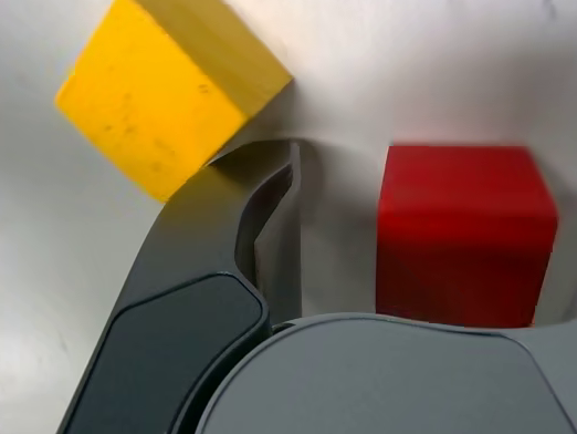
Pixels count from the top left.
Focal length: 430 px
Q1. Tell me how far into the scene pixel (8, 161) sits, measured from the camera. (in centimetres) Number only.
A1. 18.0

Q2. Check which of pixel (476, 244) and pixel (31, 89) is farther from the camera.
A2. pixel (31, 89)

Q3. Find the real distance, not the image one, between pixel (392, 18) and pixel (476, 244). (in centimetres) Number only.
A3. 6.4

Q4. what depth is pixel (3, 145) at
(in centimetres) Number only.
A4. 17.6

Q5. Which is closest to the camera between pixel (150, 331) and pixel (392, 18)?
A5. pixel (150, 331)

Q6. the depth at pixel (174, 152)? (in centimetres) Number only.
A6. 11.3

